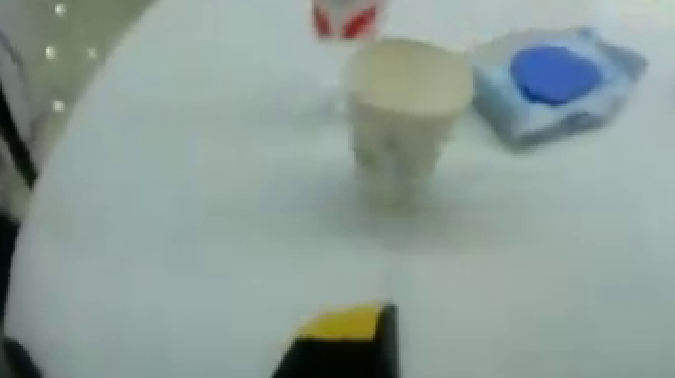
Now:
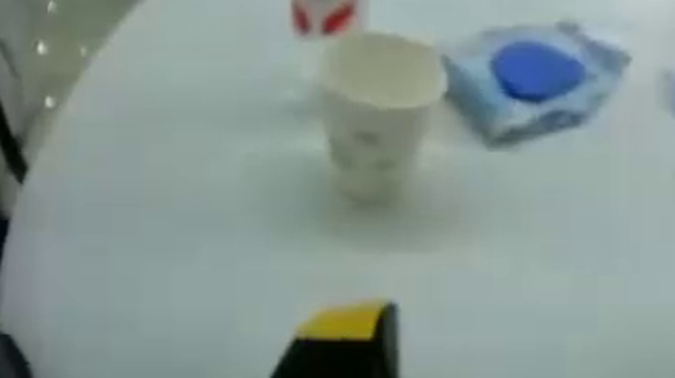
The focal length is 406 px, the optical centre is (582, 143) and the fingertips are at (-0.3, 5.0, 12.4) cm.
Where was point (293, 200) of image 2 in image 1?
[311, 207]
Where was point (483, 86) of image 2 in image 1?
[503, 90]
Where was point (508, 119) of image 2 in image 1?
[528, 123]
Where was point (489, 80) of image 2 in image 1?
[509, 85]
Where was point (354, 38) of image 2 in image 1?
[378, 44]
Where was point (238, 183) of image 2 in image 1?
[258, 189]
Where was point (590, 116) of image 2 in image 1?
[609, 119]
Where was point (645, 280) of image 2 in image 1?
[664, 282]
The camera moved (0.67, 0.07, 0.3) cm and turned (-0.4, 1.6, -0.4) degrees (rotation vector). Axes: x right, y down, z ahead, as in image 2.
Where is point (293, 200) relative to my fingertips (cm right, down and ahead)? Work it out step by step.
In image 1: (311, 207)
Lens distortion: too large to triangulate
Depth by eye: about 19.3 cm
Right of the camera: about -17.1 cm
Down from the camera: about 3.4 cm
From the fingertips = (right, down, depth) - fingertips = (-17.1, 3.4, 19.3) - (-0.3, 5.0, 12.4) = (-16.8, -1.6, 6.9) cm
Is that point where the fingertips would close? no
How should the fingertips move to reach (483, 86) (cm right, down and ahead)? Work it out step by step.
In image 1: (503, 90)
Lens distortion: small
Corrected for the turn = (503, 90) rotated by (0.4, -1.6, 0.4) degrees = (491, 86)
Disparity in x = 491 - 483 = 8 px, too small to triangulate
Depth by eye: about 32.8 cm
Right of the camera: about -8.2 cm
Down from the camera: about -4.8 cm
From the fingertips = (right, down, depth) - fingertips = (-8.2, -4.8, 32.8) - (-0.3, 5.0, 12.4) = (-7.9, -9.8, 20.4) cm
Is that point where the fingertips would close? no
